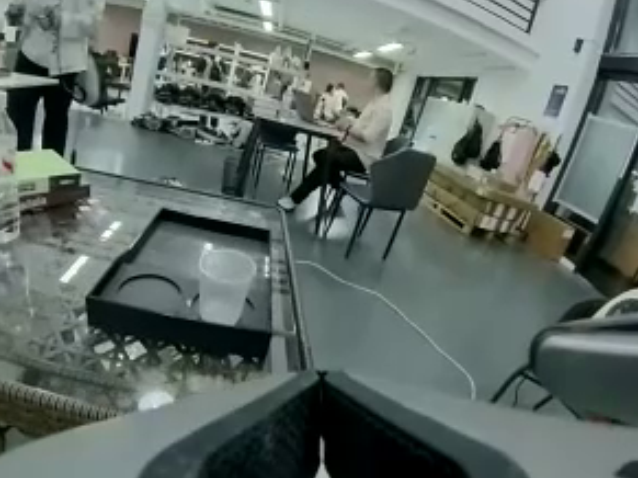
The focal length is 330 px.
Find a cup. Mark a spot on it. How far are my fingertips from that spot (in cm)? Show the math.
Where the fingertips would meet: at (331, 365), depth ≈ 11.0 cm
Cup: at (220, 268), depth ≈ 39.0 cm
Ahead = object depth - fingertip depth = 39.0 - 11.0 = 28.0 cm
Right of the fingertips ≈ -11.5 cm
Down from the fingertips ≈ 1.4 cm
Total distance = √(ahead² + right² + down²) = √(28.0² + (-11.5)² + 1.4²) = 30.3 cm
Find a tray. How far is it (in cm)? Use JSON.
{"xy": [145, 294], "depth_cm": 39.0}
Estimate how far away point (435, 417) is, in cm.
6.8
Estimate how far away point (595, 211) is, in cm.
320.1
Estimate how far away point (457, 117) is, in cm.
495.2
